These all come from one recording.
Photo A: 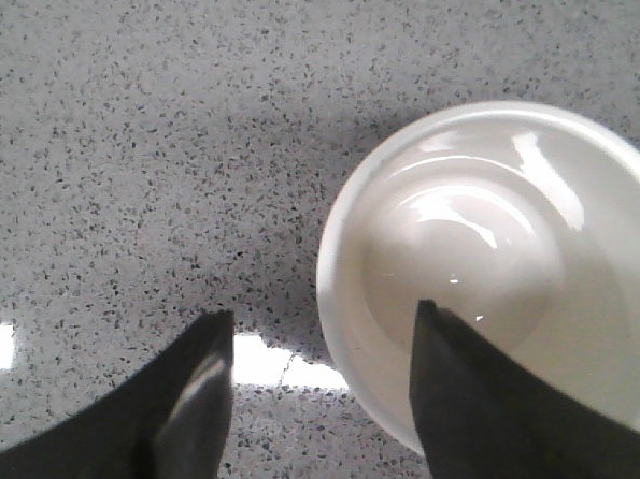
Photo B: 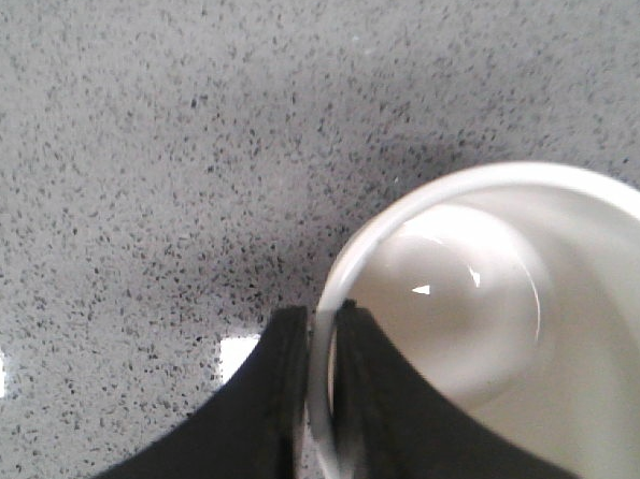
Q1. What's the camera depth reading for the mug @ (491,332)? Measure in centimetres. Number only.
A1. 19.1

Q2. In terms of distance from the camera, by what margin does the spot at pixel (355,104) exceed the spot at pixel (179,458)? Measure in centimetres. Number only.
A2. 15.2

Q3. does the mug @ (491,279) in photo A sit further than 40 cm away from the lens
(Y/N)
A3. N.

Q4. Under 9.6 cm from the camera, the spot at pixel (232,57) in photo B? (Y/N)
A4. N.

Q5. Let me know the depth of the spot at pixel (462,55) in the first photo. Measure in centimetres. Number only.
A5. 22.6

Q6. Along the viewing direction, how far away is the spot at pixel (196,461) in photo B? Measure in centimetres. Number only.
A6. 6.5

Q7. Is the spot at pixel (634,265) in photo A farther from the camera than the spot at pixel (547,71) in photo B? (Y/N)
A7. N.

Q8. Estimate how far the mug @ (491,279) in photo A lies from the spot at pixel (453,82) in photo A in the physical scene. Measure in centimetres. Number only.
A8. 8.5

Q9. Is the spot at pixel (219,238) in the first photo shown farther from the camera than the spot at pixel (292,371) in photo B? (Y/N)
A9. Y.

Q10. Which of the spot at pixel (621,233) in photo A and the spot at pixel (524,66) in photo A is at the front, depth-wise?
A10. spot at pixel (621,233) in photo A

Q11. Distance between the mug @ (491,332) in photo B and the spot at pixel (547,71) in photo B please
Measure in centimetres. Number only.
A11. 10.7

